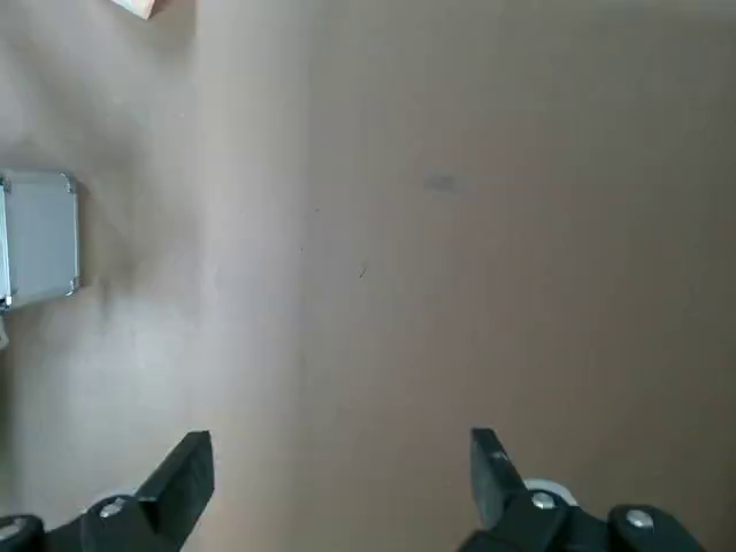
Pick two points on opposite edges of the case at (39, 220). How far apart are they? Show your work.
Physical span ≈ 15.4 cm
Endpoints: (39, 173), (39, 300)
Apparent span = 300 - 173 = 127 px
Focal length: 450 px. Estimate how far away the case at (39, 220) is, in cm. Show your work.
Distance = focal length * physical span / apparent span = 450 * 15.4 / 127 = 54.6 cm
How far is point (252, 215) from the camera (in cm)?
58.4
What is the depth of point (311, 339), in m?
0.604
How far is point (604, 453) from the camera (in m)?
0.598
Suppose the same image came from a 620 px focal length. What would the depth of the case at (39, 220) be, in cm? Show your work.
Distance = focal length * physical span / apparent span = 620 * 15.4 / 127 = 75.2 cm
